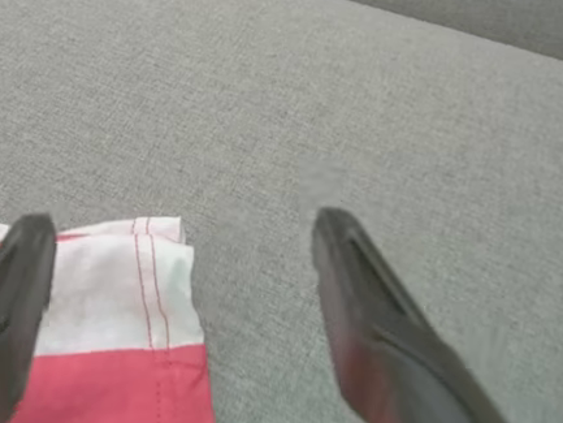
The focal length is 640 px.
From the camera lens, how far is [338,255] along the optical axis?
98 mm

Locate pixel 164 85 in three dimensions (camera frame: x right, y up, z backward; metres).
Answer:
(-0.051, 0.055, -0.276)

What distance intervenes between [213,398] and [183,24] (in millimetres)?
185

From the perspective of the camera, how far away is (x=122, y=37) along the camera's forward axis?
29.4 centimetres

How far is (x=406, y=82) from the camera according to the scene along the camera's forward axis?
11.73 inches

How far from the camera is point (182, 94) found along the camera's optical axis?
0.895 ft

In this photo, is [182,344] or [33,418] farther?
[182,344]

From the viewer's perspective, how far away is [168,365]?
0.195 metres

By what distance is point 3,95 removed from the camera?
26.2cm

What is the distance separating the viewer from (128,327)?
196mm

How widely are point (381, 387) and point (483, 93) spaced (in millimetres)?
241

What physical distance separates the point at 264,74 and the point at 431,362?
0.731ft

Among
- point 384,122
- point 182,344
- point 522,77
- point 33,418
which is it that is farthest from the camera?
point 522,77

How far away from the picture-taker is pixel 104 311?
0.196 m

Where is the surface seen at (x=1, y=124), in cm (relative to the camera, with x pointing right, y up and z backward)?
(-11.6, 3.6, -25.2)

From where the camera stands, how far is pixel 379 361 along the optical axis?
8.3 cm

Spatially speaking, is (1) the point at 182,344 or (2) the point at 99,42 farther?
(2) the point at 99,42

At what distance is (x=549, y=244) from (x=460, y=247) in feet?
0.108

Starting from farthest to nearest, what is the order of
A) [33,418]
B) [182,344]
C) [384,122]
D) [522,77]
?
[522,77]
[384,122]
[182,344]
[33,418]

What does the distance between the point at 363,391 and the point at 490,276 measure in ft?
0.528

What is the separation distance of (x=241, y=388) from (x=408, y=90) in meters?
0.157

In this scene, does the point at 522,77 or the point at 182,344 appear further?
the point at 522,77

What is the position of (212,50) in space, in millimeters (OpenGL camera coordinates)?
(-32, 75, -295)
